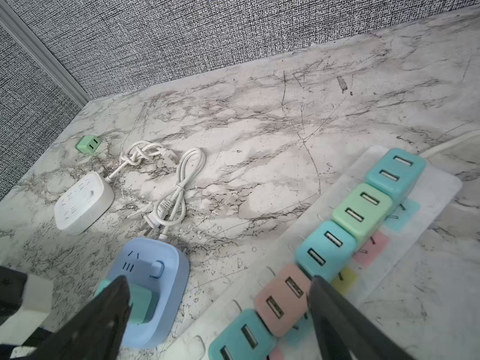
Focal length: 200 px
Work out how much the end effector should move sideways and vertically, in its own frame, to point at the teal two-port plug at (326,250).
3.0 in to the right and 0.9 in down
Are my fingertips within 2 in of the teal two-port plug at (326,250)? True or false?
False
